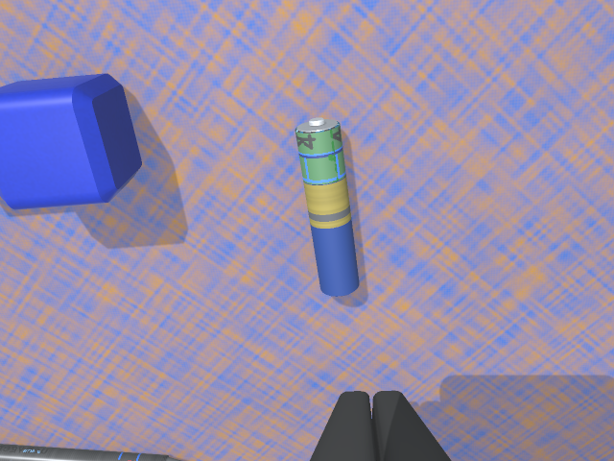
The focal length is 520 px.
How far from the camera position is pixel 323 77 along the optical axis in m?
0.120

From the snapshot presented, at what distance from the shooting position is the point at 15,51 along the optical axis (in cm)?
12.1

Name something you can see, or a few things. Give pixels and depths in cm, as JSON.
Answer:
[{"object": "pen", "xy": [21, 452], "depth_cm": 17.2}, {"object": "battery", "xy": [328, 205], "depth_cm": 12.3}, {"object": "charger", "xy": [50, 141], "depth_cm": 10.6}]

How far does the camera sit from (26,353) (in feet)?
0.524

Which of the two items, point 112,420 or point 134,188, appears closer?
point 134,188

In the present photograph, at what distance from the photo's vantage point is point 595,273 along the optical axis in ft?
0.459

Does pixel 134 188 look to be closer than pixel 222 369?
Yes

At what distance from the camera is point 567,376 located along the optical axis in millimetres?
156

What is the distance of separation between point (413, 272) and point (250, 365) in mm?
57

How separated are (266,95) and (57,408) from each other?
12.2 cm

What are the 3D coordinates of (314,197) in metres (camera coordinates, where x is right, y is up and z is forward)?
(0.002, 0.008, 0.123)

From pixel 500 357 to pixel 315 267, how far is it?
6.3 cm

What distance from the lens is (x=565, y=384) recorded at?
6.20 inches

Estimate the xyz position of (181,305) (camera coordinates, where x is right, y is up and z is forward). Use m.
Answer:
(-0.036, -0.021, 0.150)

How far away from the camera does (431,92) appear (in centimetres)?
12.1

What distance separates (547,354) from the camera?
0.501 ft
